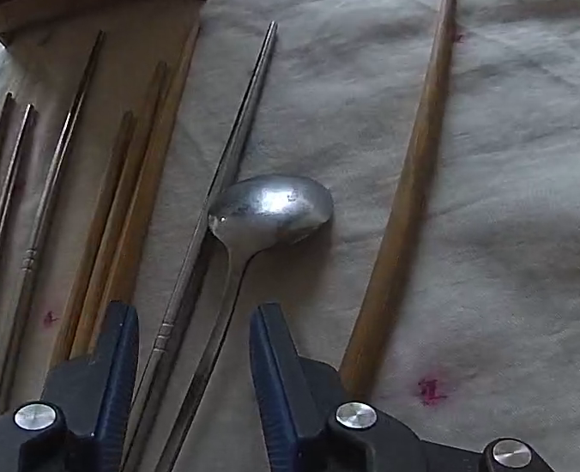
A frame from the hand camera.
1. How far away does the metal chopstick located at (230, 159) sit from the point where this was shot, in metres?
The camera is 0.155 metres from the metal chopstick located at (230, 159).
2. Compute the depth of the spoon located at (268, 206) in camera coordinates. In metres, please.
0.135 metres or so.
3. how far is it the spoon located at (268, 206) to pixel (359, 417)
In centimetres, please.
Somewhere around 6.6 centimetres.
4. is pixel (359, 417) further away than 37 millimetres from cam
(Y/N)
Y.
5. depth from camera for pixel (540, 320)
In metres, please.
The camera is 0.109 metres from pixel (540, 320).
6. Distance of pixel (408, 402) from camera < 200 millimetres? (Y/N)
Y.
